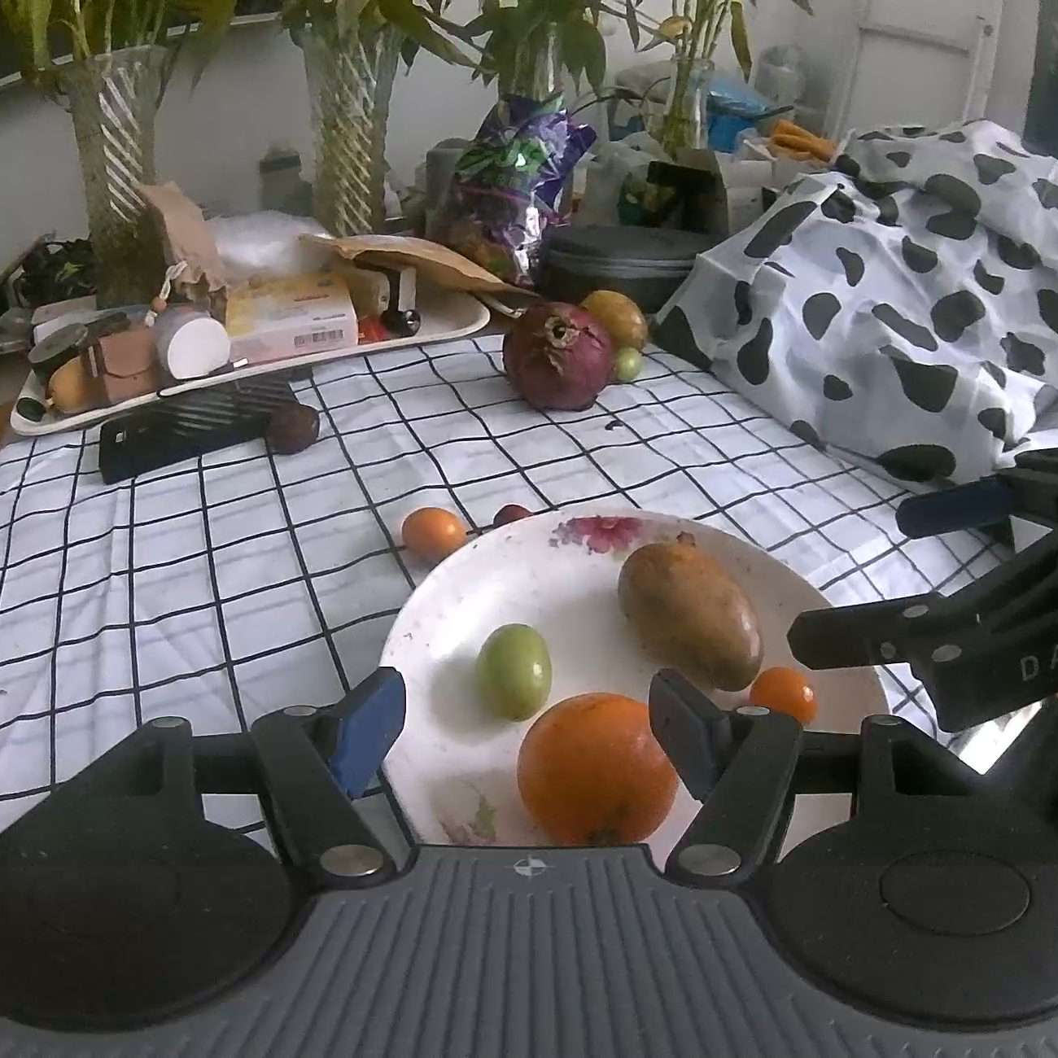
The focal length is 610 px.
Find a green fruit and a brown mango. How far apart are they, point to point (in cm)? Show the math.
Green fruit: at (513, 670), depth ≈ 21.7 cm
Brown mango: at (684, 608), depth ≈ 23.7 cm
Offset across the image ≈ 7.1 cm
Depth offset = 23.7 - 21.7 = 2.0 cm
Distance = √(offset across the image² + depth offset²) = √(7.1² + 2.0²) = 7.4 cm
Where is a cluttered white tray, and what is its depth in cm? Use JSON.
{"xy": [449, 313], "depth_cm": 52.5}
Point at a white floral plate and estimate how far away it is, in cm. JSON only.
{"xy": [548, 570], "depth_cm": 27.9}
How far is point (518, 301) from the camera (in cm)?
55.0
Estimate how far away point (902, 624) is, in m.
0.134
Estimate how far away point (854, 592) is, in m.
0.305
